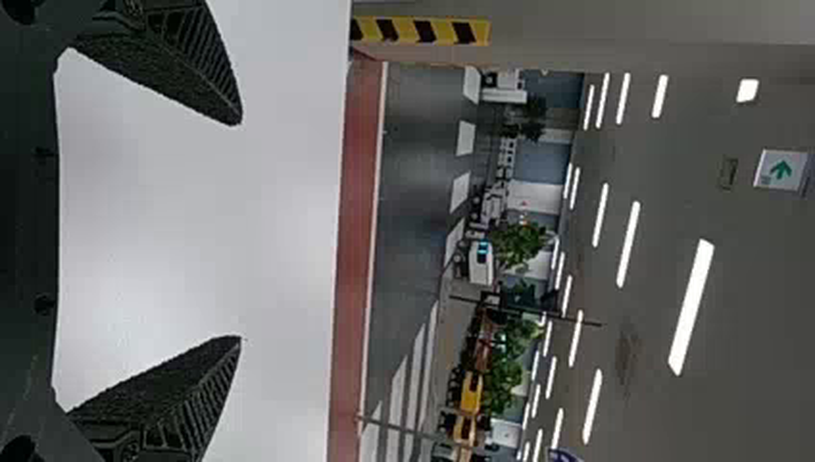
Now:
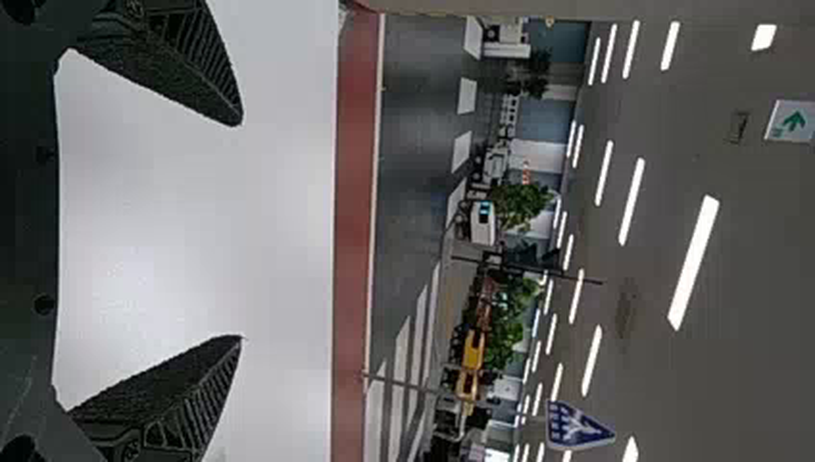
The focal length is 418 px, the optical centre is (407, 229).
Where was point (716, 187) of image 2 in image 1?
[711, 232]
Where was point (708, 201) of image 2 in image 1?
[703, 245]
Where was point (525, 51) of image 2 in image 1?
[522, 96]
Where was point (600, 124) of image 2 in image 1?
[596, 167]
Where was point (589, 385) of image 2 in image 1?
[590, 432]
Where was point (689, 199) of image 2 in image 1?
[685, 243]
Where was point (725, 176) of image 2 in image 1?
[719, 221]
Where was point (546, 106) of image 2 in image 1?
[543, 149]
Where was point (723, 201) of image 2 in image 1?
[718, 245]
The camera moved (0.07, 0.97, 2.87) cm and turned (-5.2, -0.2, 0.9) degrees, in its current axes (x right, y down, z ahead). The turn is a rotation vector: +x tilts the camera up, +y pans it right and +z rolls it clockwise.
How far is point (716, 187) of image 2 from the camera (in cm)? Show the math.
Match in image 1: (711, 232)
Lens distortion: small
Without the rotation = (711, 232) rotated by (5.2, 0.2, -0.9) degrees = (714, 189)
Shift in x = 714 - 716 = -2 px, too small to triangulate
Depth by eye: about 355.1 cm
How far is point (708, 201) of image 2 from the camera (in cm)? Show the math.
Match in image 1: (703, 245)
Lens distortion: small
Without the rotation = (703, 245) rotated by (5.2, 0.2, -0.9) degrees = (705, 202)
Shift in x = 705 - 708 = -3 px, too small to triangulate
Depth by eye: about 359.3 cm
